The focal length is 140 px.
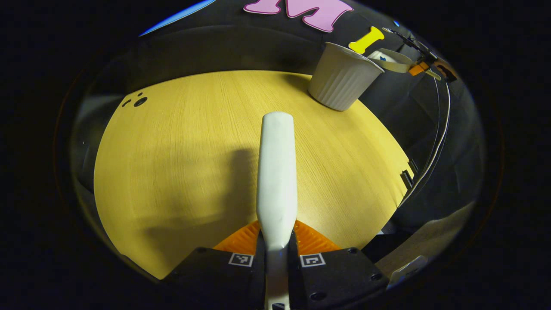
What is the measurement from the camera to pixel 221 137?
0.788ft

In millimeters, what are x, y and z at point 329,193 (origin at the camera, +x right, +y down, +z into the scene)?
(102, 76, 239)

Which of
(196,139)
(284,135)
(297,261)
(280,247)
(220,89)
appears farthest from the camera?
(220,89)

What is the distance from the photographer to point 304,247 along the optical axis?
85mm

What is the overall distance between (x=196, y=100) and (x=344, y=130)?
1.339ft

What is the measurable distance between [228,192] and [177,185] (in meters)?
0.088

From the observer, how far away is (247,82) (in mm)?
358

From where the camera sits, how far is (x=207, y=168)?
8.07 inches

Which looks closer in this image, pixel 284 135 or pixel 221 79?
pixel 284 135

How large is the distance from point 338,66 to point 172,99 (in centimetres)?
45.8

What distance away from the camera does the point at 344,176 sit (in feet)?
0.880

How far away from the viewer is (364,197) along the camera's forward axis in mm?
255

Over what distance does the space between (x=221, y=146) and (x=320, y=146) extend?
204mm

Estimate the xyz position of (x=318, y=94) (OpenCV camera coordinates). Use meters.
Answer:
(0.134, -0.227, 0.380)

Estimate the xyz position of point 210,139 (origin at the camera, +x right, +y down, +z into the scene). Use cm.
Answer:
(-12.1, -3.9, 23.3)

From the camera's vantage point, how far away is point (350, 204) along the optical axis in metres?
0.238

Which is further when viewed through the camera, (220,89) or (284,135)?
(220,89)

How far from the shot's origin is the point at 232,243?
3.50 inches

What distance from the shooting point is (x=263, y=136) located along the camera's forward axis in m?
0.140

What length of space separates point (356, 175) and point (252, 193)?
0.238 meters

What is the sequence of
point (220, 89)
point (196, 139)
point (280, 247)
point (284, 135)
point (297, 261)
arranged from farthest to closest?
point (220, 89) → point (196, 139) → point (284, 135) → point (280, 247) → point (297, 261)

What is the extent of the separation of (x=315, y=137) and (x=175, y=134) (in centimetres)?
30.1
